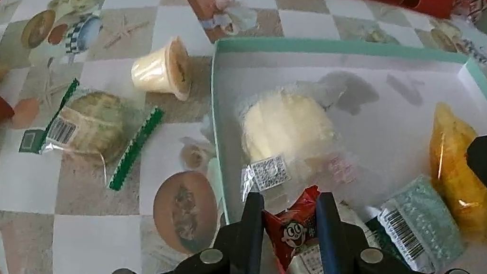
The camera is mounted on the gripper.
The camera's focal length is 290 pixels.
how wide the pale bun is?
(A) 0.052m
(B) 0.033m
A
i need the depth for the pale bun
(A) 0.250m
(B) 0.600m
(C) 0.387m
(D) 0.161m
D
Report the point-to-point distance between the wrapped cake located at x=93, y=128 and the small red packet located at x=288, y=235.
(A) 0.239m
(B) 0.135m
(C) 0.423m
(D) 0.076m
B
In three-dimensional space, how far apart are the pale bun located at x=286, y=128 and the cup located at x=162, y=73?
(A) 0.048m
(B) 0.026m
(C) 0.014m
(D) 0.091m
D
